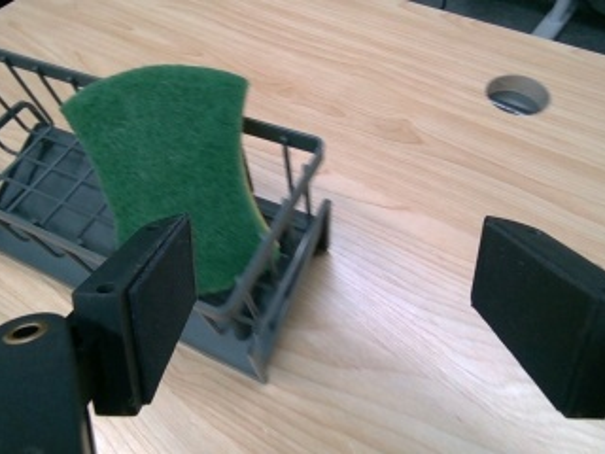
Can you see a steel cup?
no
